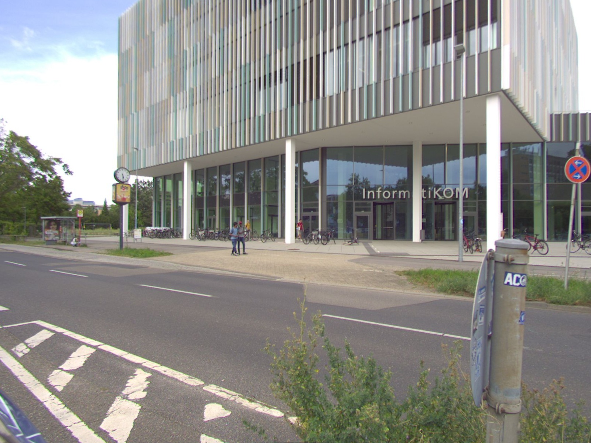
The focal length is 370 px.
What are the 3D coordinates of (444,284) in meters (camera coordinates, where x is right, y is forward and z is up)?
(3.93, 9.69, -1.60)

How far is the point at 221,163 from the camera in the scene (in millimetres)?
39049

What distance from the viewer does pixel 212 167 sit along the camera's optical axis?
1621 inches

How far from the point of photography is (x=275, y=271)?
44.2ft

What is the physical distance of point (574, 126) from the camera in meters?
29.0

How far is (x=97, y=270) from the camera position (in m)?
14.2

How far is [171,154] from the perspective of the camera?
38.9 meters

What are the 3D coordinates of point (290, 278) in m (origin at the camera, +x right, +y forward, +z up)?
(-0.14, 11.97, -1.79)

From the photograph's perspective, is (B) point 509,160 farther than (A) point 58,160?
No

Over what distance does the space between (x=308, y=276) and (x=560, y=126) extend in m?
28.2

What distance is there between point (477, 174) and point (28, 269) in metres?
30.2

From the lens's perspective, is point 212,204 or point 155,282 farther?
point 212,204

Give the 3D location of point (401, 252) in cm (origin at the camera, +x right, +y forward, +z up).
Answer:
(589, 2046, -167)

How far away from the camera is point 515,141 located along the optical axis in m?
29.2

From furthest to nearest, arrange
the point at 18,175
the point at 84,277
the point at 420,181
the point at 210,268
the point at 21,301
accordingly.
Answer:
1. the point at 18,175
2. the point at 420,181
3. the point at 210,268
4. the point at 84,277
5. the point at 21,301

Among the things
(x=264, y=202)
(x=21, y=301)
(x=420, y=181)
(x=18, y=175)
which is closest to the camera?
(x=21, y=301)

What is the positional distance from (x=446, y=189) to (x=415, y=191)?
3.02m

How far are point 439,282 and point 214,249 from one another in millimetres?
18393

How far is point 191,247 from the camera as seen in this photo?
29198 millimetres

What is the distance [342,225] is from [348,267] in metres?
17.2

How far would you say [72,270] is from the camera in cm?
1460

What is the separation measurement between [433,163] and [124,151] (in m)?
37.0

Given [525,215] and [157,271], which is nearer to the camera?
[157,271]
